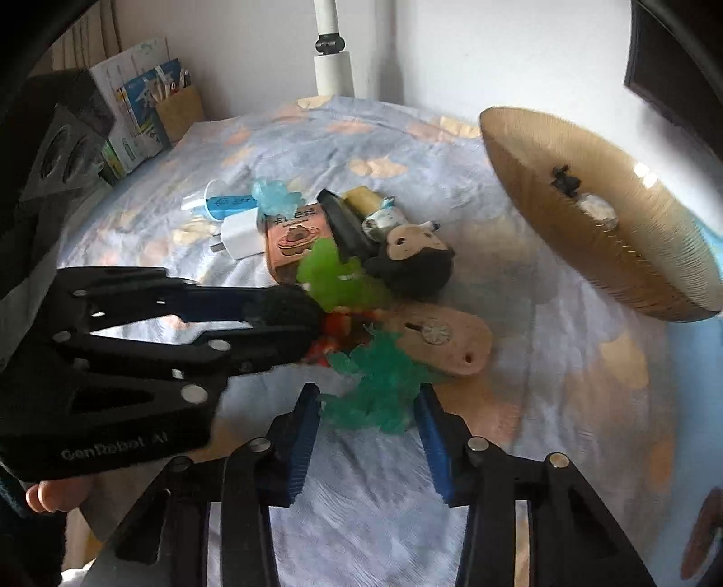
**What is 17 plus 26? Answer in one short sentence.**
17 plus 26 is 43.

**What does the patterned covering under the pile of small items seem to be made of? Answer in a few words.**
Fabric

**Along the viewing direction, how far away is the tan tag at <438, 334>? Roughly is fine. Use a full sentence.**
The camera sees the tan tag at <438, 334> at a depth of 13 centimeters.

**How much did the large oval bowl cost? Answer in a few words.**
Can't tell from the photo

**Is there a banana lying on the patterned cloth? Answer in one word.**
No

